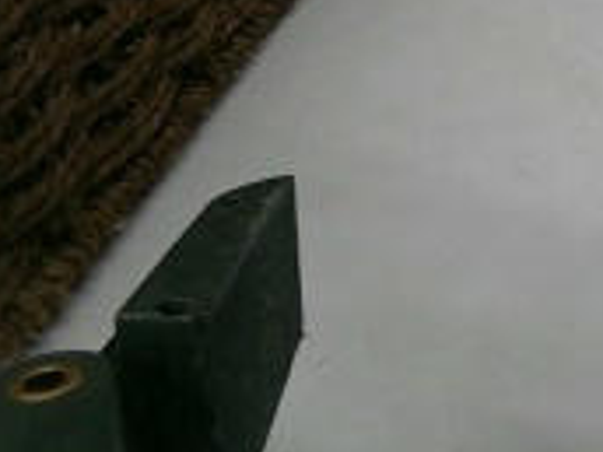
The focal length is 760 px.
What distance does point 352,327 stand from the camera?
0.502ft

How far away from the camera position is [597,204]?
0.166m

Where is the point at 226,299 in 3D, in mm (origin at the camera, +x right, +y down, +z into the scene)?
(-7, 7, 76)

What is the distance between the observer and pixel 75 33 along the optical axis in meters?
0.152

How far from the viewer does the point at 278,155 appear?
0.189m

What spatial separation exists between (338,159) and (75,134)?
0.059m

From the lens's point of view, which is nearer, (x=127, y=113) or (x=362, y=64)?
(x=127, y=113)

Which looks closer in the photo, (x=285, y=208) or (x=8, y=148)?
(x=285, y=208)

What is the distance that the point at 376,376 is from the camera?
0.475 ft

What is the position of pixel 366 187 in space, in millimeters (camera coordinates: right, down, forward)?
(16, -9, 179)

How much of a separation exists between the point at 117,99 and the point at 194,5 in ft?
0.115

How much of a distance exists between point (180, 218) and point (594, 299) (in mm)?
92

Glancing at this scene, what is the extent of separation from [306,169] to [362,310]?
44 millimetres

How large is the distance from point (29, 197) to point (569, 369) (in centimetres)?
10.5

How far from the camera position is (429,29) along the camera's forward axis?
0.219 m

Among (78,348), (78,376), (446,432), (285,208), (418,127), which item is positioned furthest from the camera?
(418,127)

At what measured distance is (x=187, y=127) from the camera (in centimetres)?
18.9

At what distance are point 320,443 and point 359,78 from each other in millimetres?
105

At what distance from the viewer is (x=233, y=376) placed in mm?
78

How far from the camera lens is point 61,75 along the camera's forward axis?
151mm

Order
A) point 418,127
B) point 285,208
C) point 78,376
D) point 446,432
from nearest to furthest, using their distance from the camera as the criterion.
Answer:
point 78,376 < point 285,208 < point 446,432 < point 418,127

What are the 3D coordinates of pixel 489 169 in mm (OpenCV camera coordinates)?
(45, -13, 178)

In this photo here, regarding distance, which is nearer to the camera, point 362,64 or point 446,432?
point 446,432
